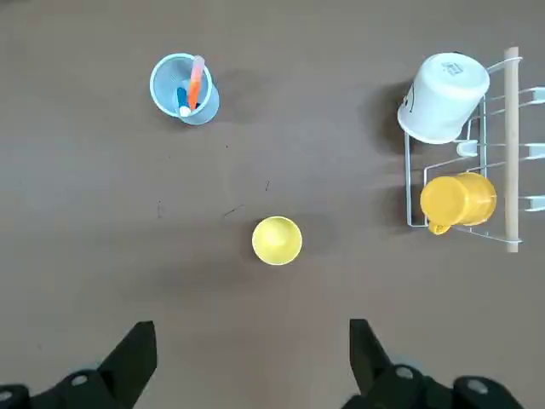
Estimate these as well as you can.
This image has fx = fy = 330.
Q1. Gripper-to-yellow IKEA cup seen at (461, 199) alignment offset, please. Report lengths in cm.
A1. right by 24.6 cm and up by 3.2 cm

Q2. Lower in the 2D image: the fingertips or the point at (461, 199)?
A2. the fingertips

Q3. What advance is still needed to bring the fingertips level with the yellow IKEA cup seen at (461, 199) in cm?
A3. 26.7 cm

